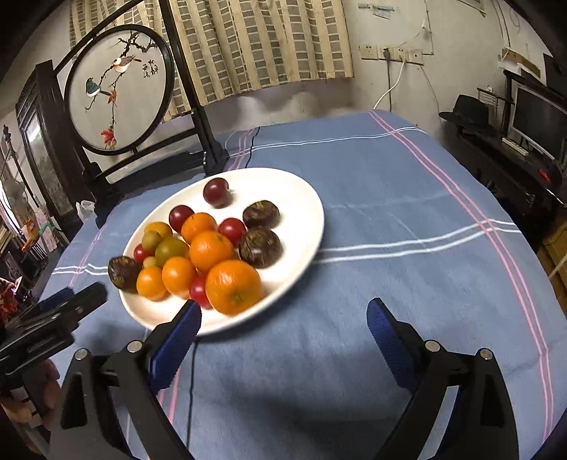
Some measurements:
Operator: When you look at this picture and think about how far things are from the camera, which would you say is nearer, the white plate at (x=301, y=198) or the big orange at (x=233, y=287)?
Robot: the big orange
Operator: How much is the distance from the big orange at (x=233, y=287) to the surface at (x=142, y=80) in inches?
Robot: 16.9in
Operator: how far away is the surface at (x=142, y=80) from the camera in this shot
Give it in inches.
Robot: 10.3in
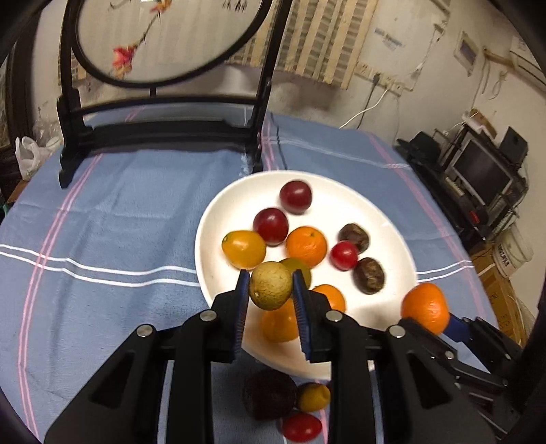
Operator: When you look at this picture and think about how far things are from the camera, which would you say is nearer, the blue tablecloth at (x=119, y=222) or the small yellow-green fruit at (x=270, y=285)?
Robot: the small yellow-green fruit
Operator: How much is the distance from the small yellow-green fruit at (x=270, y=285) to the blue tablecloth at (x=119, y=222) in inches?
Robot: 8.3in
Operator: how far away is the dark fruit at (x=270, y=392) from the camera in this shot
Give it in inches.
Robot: 4.7in
